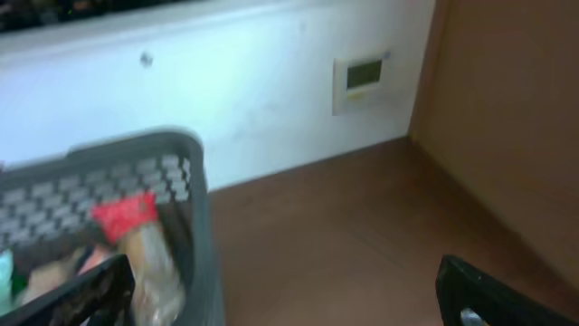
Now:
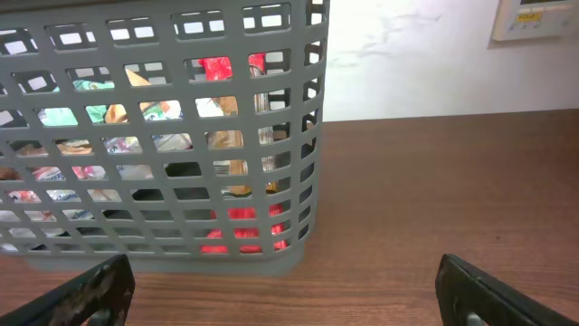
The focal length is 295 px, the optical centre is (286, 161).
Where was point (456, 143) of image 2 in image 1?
[318, 199]
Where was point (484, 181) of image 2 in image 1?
[335, 240]
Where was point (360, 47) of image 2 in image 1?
[233, 133]
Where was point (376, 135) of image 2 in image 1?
[261, 199]
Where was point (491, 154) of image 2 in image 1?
[341, 207]
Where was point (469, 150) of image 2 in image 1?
[327, 206]
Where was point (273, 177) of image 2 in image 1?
out of view
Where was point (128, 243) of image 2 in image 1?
out of view
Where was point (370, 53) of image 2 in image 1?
[243, 136]
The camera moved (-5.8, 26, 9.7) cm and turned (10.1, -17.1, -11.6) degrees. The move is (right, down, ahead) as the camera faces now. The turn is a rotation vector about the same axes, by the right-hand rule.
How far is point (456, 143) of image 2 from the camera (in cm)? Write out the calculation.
Match in image 1: (318, 199)
Lens distortion: small
With the camera's turn undone = (318, 199) rotated by (-10.1, 17.1, 11.6) degrees = (401, 275)
Shift in y = 275 - 143 = 132 px
Pixels from centre = 275 - 161 = 114 px
Depth = (focal length × move down - pixels from centre × move ahead) / shift = (295 × 26 - 114 × 9.7) / 132 = (7670 - 1105.8) / 132 = 6564.2 / 132 = 49.7 cm
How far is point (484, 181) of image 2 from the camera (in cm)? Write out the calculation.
Match in image 1: (335, 240)
Lens distortion: small
With the camera's turn undone = (335, 240) rotated by (-10.1, 17.1, 11.6) degrees = (414, 330)
Shift in y = 330 - 181 = 149 px
Pixels from centre = 330 - 161 = 169 px
Depth = (focal length × move down - pixels from centre × move ahead) / shift = (295 × 26 - 169 × 9.7) / 149 = (7670 - 1639.3) / 149 = 6030.7 / 149 = 40.5 cm
